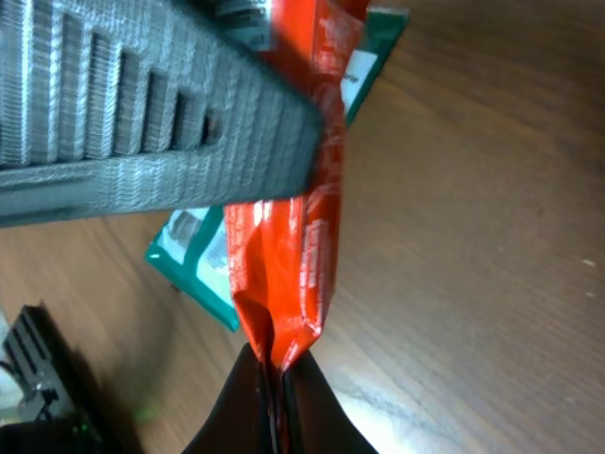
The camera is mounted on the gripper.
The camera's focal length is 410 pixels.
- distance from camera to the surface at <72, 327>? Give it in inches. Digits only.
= 17.6
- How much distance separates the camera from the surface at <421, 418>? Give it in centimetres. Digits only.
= 26.2
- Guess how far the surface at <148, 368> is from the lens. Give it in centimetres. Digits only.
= 37.8
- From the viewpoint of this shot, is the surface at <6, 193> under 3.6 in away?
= Yes.
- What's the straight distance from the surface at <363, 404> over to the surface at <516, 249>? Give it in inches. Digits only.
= 5.5
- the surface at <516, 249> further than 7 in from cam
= Yes.
